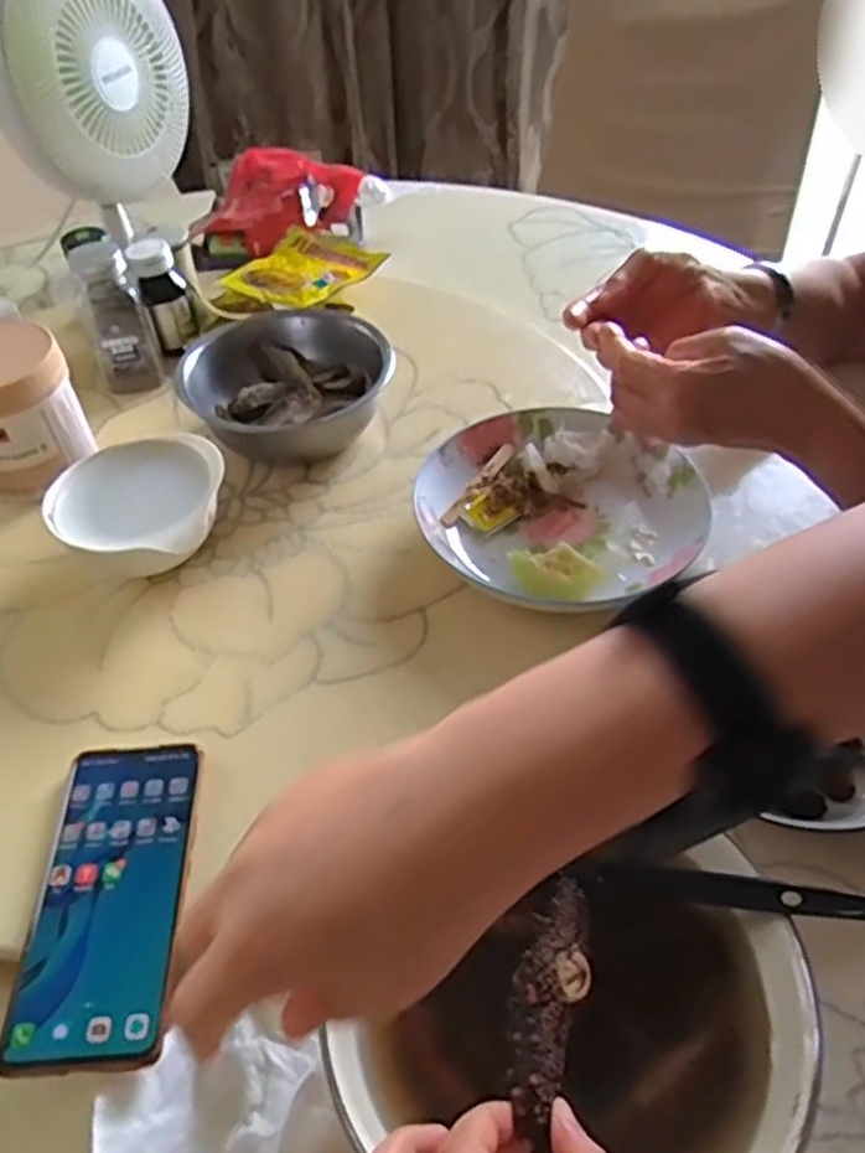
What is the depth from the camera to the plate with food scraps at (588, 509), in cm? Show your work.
Edge pixels: (414, 509), (712, 511)
Actual size parallel to the image plane: about 20.9 cm
Size in pixels = sqrt((712 - 414)^2 + (511 - 509)^2) = 298 px
Focal length: about 820 px
Depth = focal length * actual size / size in pixels = 820 * 20.9 / 298 = 57.5 cm
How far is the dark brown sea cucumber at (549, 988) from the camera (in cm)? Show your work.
Edge pixels: (582, 890), (515, 1123)
Actual size parallel to the image plane: about 10.4 cm
Size in pixels = sqrt((582 - 515)^2 + (1123 - 890)^2) = 242 px
Depth = focal length * actual size / size in pixels = 820 * 10.4 / 242 = 35.2 cm
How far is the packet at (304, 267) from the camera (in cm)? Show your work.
Edge pixels: (223, 294), (389, 254)
Actual size parallel to the image plane: about 16.8 cm
Size in pixels = sqrt((389 - 223)^2 + (294 - 254)^2) = 171 px
Depth = focal length * actual size / size in pixels = 820 * 16.8 / 171 = 80.6 cm
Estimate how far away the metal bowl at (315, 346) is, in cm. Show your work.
Edge pixels: (174, 376), (393, 375)
Actual size parallel to the image plane: about 18.1 cm
Size in pixels = sqrt((393 - 174)^2 + (376 - 375)^2) = 219 px
Depth = focal length * actual size / size in pixels = 820 * 18.1 / 219 = 67.8 cm
